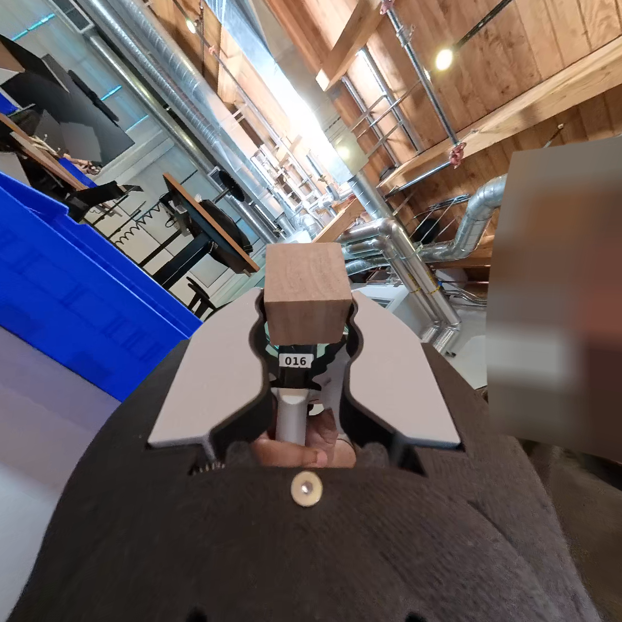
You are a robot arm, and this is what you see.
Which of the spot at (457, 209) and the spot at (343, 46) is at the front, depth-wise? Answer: the spot at (343, 46)
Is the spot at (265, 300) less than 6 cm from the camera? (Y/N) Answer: N
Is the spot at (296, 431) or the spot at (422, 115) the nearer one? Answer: the spot at (296, 431)
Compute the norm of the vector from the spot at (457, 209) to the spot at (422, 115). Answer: approx. 111.0 cm
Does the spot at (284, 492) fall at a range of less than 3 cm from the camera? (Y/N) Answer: N
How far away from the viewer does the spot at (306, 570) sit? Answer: approx. 4.1 cm
